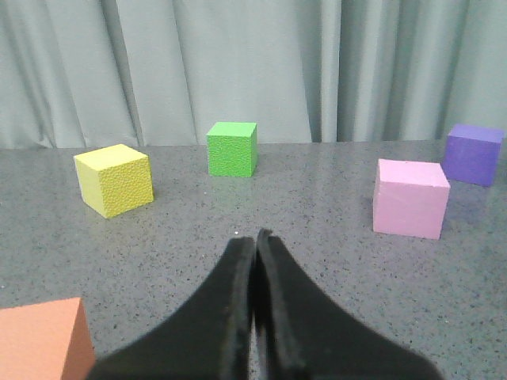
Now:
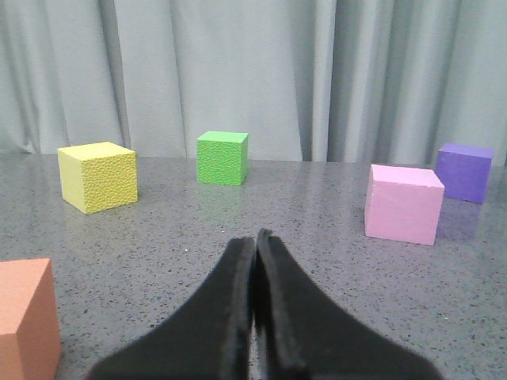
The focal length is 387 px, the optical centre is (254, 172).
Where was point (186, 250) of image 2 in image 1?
[202, 256]
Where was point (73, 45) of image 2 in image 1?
[78, 41]
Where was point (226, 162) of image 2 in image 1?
[236, 156]
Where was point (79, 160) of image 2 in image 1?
[96, 170]
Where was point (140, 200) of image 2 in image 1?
[156, 200]
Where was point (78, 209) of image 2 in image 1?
[98, 213]
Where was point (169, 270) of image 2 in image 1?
[188, 278]
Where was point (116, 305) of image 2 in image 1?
[142, 318]
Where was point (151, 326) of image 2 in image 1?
hidden
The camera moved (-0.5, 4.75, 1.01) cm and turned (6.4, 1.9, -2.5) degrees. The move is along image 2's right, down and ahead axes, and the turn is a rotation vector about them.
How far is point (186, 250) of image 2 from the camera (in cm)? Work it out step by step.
Same point in image 1: (202, 256)
Lens distortion: small
Without the rotation = (202, 256) rotated by (-6.4, -1.9, 2.5) degrees = (182, 300)
Parallax in y = 300 - 250 = 50 px
Pixels from centre = 300 - 172 = 128 px
Depth = (focal length * move down - pixels from centre * move ahead) / parallax = (387 * 4.75 - 128 * 1.01) / 50 = (1838.25 - 129.28) / 50 = 1708.97 / 50 = 34.2 cm
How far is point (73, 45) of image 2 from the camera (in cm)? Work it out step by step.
Same point in image 1: (78, 41)
Lens distortion: small
Without the rotation = (78, 41) rotated by (-6.4, -1.9, 2.5) degrees = (73, 78)
Parallax in y = 78 - 45 = 33 px
Pixels from centre = 78 - 172 = -94 px
Depth = (focal length * move down - pixels from centre * move ahead) / parallax = (387 * 4.75 - (-94) * 1.01) / 33 = (1838.25 - (-94.94)) / 33 = 1933.19 / 33 = 58.6 cm
